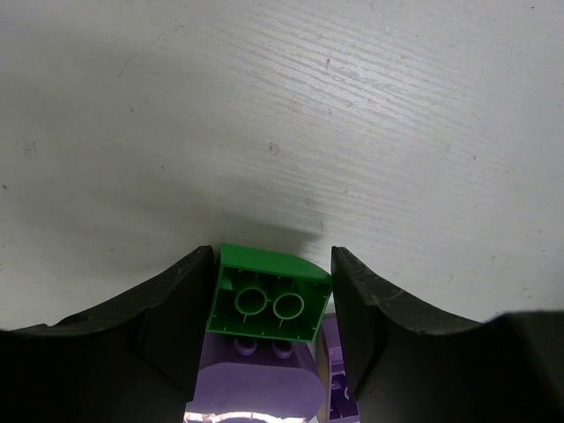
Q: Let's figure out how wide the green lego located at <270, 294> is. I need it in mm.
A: 45 millimetres or so.
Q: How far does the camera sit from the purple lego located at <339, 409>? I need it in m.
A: It's about 0.171 metres away.
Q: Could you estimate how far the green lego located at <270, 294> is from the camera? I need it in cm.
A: About 13.9 centimetres.
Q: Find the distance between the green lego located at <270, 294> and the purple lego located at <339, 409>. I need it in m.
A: Estimated: 0.079 metres.
